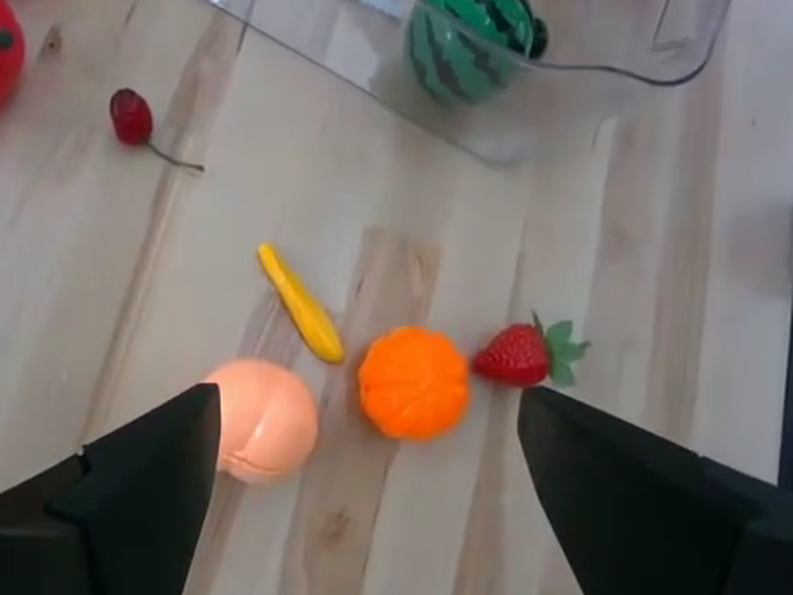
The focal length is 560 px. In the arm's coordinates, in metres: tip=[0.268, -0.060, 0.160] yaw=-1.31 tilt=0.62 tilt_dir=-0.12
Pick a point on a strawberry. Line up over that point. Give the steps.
Strawberry: at (523, 354)
Where the gripper would land: (272, 422)
Error right in the picture ≈ 0.125 m
Error up in the picture ≈ 0.033 m
Picture right, in the arm's axes = (cos(yaw), sin(yaw)) = (cos(-1.31), sin(-1.31)) = (0.258, -0.966)
Picture up, in the arm's axes = (-sin(yaw), cos(yaw)) = (0.966, 0.258)
Move = error right × picture right + error up × picture up = 0.125 × (0.258, -0.966) + 0.033 × (0.966, 0.258) = (0.064, -0.112) m
Goal = tip + move = (0.268, -0.060) + (0.064, -0.112) = (0.332, -0.172) m
Distance to move = √(0.064² + (-0.112)²) = 0.129 m
Lined up before the move (within 0.02 m)? 0.129 ≥ 0.02, so no
